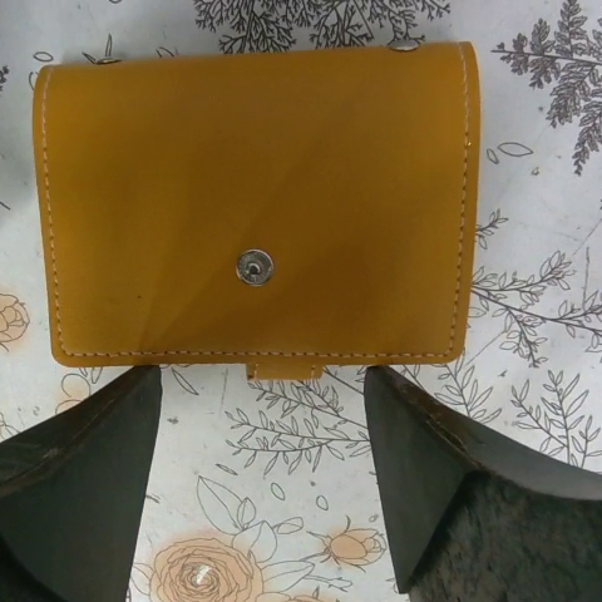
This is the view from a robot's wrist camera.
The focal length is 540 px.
distance camera the small orange-tan leather-like card holder
[A] 125 mm
[B] 187 mm
[A] 125 mm
Not the length, the width: how wide is the small orange-tan leather-like card holder?
[A] 17 mm
[B] 31 mm
[C] 56 mm
[D] 102 mm
[D] 102 mm
